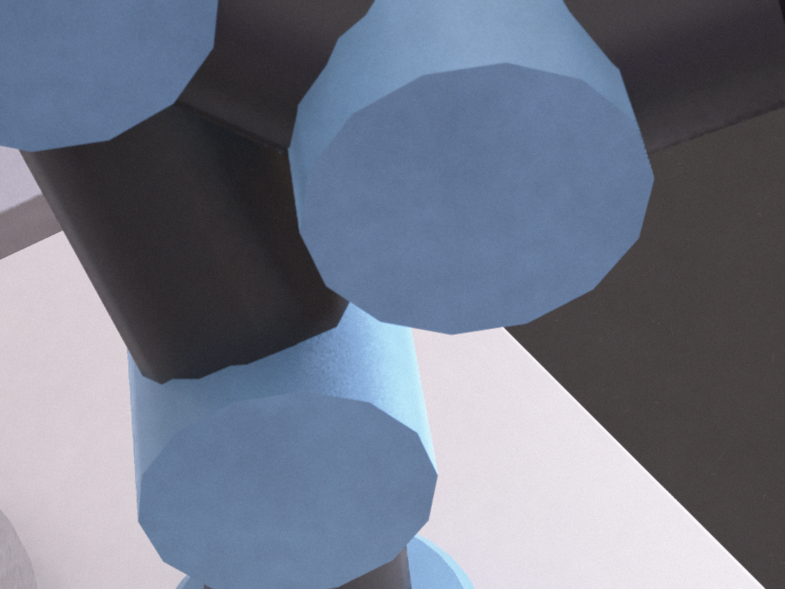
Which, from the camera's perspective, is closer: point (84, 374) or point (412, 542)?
point (412, 542)

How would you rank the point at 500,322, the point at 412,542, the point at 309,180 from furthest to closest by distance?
the point at 412,542, the point at 500,322, the point at 309,180

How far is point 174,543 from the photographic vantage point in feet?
2.048

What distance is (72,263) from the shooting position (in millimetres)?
896

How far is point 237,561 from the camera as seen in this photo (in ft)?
2.073

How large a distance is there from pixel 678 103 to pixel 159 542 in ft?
0.600

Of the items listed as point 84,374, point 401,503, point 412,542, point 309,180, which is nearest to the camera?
point 309,180

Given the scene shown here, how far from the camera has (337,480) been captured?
61.6 centimetres

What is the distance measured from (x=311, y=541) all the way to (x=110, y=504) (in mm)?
194

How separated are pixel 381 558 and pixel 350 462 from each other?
1.49 inches

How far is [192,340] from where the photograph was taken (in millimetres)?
595

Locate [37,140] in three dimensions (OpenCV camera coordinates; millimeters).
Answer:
(-76, -33, 531)

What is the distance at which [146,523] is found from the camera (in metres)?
0.618

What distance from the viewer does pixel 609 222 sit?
53.0 centimetres

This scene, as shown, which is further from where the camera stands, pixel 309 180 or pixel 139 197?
pixel 139 197

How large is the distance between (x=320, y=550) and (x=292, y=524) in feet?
0.041

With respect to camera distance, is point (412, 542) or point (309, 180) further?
point (412, 542)

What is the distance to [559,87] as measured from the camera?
0.503m

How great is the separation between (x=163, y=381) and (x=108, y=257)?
4.6 cm

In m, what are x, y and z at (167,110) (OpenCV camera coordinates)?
(-0.050, -0.041, 0.548)

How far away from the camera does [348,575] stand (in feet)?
2.102

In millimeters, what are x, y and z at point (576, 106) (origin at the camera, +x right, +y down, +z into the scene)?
(38, -38, 507)

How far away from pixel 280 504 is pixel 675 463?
4.470 ft
